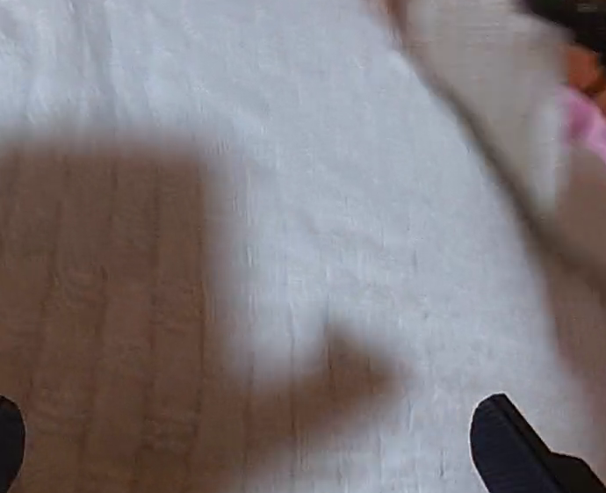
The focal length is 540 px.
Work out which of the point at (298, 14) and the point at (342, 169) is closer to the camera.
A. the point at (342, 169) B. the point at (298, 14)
A
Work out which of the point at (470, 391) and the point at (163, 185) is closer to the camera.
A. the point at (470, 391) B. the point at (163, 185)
B
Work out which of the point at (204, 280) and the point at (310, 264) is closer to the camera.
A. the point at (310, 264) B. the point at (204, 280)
B
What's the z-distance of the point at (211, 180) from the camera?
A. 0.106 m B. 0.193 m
B
